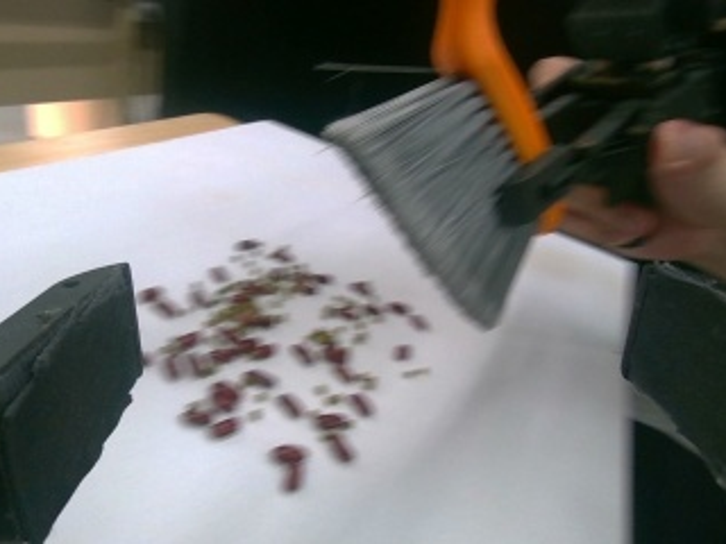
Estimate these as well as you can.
Operator: how far away is the surface at (35, 94) from the camera in this shot
Robot: 55.3 inches
Operator: how far behind the surface at (366, 472), depth-wise, is the surface at (153, 32)?
Robot: 55.0 inches
Operator: quick q: the surface at (370, 504) farther from cam than the surface at (164, 257)?
Robot: no
Operator: What is the distance between the camera and the surface at (359, 259)?
Robot: 16.4 inches
Operator: How much distance separates the camera from the surface at (518, 377)?
Robot: 13.0 inches
Operator: What is the true 3D distance from the surface at (164, 257) to the surface at (366, 472)?
Robot: 8.3 inches
